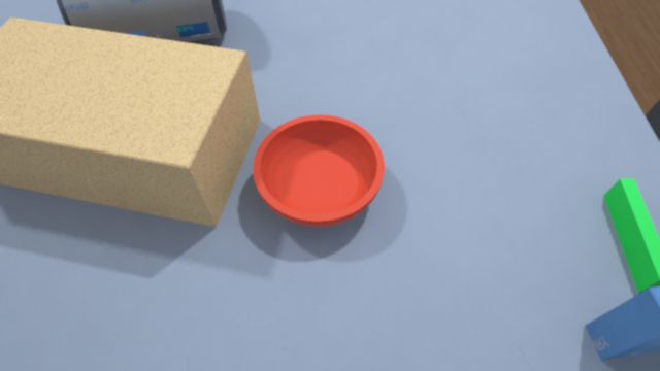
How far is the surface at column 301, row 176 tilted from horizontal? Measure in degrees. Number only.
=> 0
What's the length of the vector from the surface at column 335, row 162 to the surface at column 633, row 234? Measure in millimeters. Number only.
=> 182
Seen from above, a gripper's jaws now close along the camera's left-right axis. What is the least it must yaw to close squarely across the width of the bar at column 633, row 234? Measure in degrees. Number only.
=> 3
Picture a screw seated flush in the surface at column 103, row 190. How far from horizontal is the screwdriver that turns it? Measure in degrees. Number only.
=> 0
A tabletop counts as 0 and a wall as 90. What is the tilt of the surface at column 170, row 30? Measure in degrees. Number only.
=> 78
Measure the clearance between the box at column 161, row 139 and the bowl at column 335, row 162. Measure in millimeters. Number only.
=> 16
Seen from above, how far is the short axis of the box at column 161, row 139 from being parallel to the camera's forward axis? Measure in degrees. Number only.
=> 12
